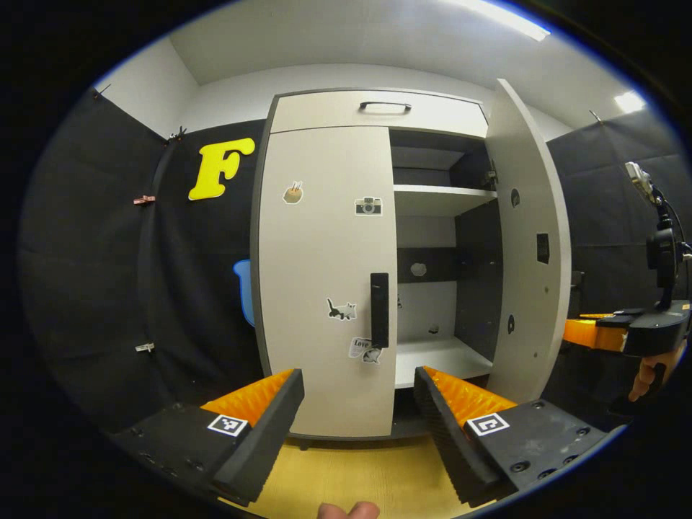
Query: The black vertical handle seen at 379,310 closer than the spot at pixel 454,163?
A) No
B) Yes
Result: B
